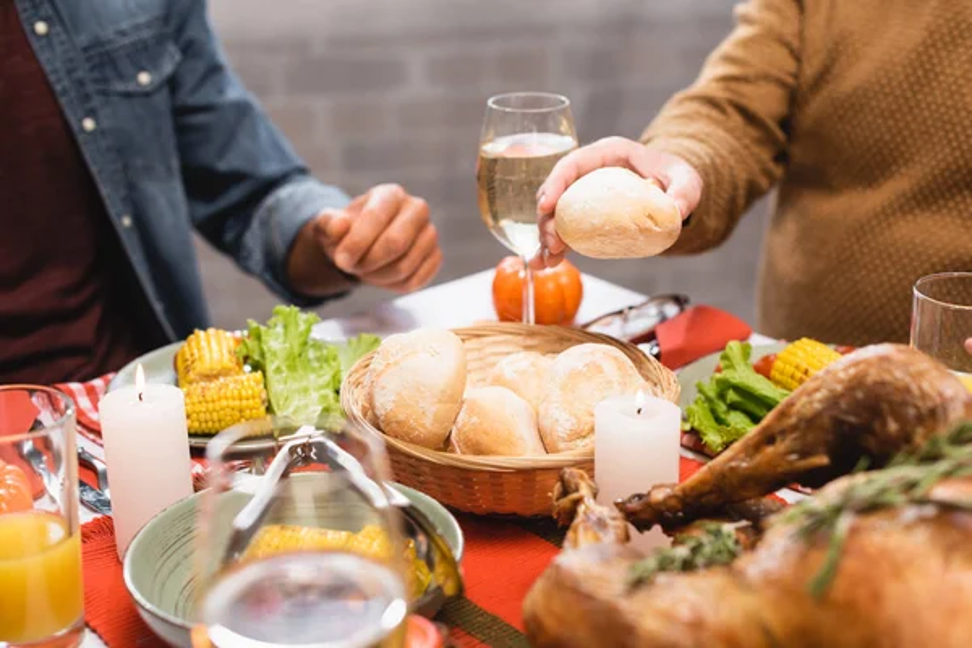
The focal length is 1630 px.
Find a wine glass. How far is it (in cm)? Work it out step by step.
Location: (520, 169)
Endpoints: (524, 321), (527, 93)
Span in the image = √((527 - 524)² + (321 - 93)²) = 228 px
Physical span ≈ 20.3 cm
Depth = focal length × physical span / span in the image = 1630 × 20.3 / 228 = 145.1 cm
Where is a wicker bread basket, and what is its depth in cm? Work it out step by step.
Location: (496, 470)
Endpoints: (392, 470), (655, 360)
Span in the image = √((655 - 392)² + (470 - 360)²) = 285 px
Physical span ≈ 19.8 cm
Depth = focal length × physical span / span in the image = 1630 × 19.8 / 285 = 113.2 cm
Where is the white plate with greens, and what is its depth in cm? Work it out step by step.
Location: (281, 365)
Endpoints: (115, 375), (378, 342)
Span in the image = √((378 - 115)² + (375 - 342)²) = 265 px
Physical span ≈ 23.0 cm
Depth = focal length × physical span / span in the image = 1630 × 23.0 / 265 = 141.5 cm
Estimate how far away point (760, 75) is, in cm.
178.3
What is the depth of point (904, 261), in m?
1.708
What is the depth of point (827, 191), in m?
1.800
